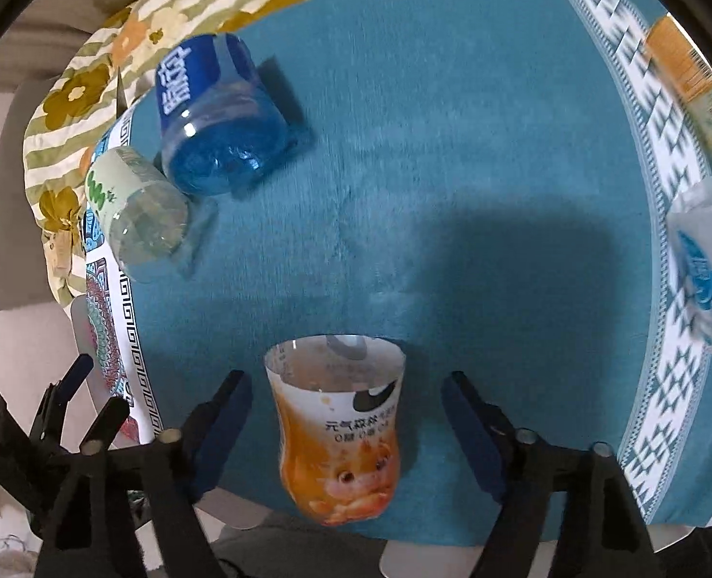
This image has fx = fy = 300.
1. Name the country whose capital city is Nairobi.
Kenya
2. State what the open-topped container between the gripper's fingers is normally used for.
Holding drinks
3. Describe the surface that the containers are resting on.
They are on a table covered with a blue cloth that has patterned borders.
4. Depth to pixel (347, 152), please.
The depth is 13.6 centimetres.
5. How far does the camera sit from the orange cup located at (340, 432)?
Its depth is about 9.5 centimetres.
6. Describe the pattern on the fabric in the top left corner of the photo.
Flowers and green and white stripes
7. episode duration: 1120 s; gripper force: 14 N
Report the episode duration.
1120 s
